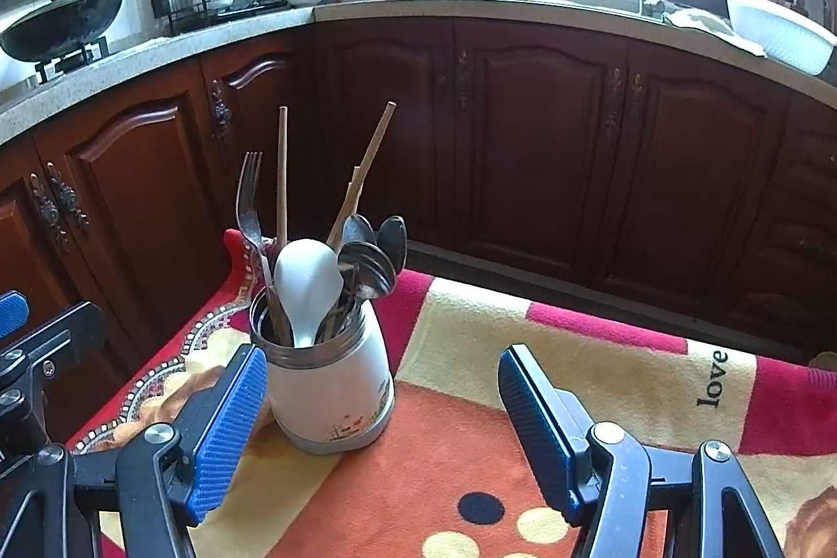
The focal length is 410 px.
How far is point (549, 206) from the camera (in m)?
0.956
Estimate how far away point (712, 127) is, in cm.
61.6
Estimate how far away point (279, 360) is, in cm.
24.6
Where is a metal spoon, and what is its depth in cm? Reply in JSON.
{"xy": [392, 239], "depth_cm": 23.8}
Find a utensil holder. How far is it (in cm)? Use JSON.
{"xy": [331, 393], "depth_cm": 25.9}
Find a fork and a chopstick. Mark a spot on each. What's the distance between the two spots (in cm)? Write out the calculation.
Fork: pixel (246, 215), depth ≈ 27.0 cm
Chopstick: pixel (356, 185), depth ≈ 28.2 cm
Offset in the image plane ≈ 7.8 cm
Depth offset = 28.2 − 27.0 = 1.2 cm
Distance = √(offset in the image plane² + depth offset²) = √(7.8² + 1.2²) = 7.9 cm
